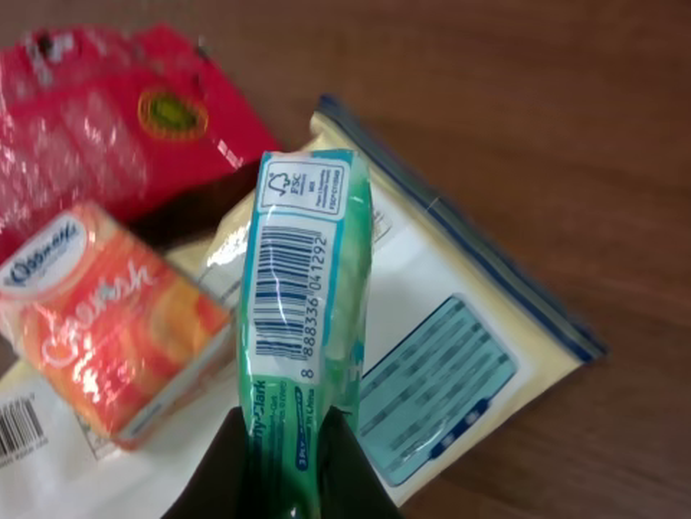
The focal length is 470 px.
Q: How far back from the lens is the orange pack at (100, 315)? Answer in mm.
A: I'd say 147 millimeters.
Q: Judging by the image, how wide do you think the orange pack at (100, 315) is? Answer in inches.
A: About 1.9 inches, judging by the image.
